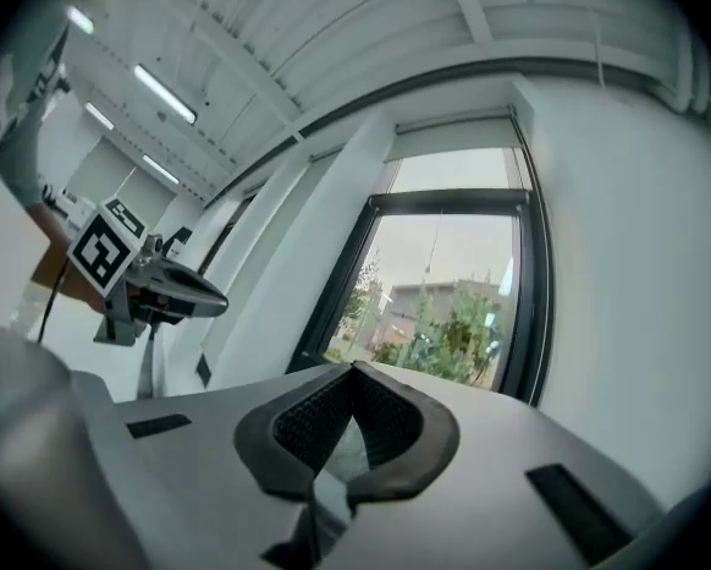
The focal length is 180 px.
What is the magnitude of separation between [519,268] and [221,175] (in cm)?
452.9

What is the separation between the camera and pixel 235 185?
2.779m

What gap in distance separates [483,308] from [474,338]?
0.103 m

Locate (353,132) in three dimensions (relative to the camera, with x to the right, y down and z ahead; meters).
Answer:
(-0.013, -1.186, 1.181)

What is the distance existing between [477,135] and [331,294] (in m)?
1.098

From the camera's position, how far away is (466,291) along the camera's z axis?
1.970 feet

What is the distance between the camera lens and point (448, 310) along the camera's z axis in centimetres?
60.7

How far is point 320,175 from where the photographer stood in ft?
4.224

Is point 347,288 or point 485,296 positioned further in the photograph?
point 347,288

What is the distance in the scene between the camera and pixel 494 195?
57.2 cm

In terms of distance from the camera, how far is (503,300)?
51.9cm

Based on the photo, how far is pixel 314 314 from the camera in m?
0.758

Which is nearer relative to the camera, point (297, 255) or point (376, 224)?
point (297, 255)

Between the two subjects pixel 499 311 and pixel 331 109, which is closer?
pixel 499 311

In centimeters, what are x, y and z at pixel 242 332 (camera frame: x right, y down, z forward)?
(-36.2, 15.5, 53.6)

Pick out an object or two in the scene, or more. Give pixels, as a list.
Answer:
- window [453, 292]

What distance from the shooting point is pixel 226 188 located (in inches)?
120.61

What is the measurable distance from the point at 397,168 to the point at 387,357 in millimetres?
1167
